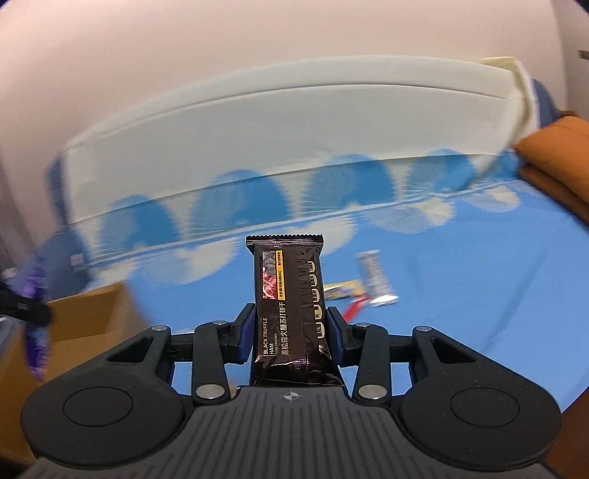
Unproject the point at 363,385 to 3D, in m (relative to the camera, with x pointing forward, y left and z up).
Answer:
(0.060, -0.017, -0.034)

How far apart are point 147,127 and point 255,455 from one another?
765 millimetres

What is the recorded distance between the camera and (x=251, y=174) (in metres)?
0.687

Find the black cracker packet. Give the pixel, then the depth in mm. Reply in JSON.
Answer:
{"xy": [289, 306], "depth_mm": 142}

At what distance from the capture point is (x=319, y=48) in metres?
0.692

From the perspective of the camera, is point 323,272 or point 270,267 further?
point 323,272

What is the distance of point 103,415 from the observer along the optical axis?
0.040 meters

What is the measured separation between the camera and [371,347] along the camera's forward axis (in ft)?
0.265

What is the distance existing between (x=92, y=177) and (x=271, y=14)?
2.373 ft

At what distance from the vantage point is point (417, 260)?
533mm

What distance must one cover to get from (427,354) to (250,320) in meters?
0.079

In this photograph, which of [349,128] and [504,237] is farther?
[349,128]

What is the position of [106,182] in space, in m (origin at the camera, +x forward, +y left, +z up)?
(0.627, 0.519, 0.179)

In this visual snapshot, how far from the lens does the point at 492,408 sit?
0.041m

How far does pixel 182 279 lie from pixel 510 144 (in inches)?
45.83

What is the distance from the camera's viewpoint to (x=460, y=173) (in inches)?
28.51

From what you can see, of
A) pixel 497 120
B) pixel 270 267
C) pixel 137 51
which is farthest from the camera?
pixel 497 120

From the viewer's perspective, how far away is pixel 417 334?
0.088 m
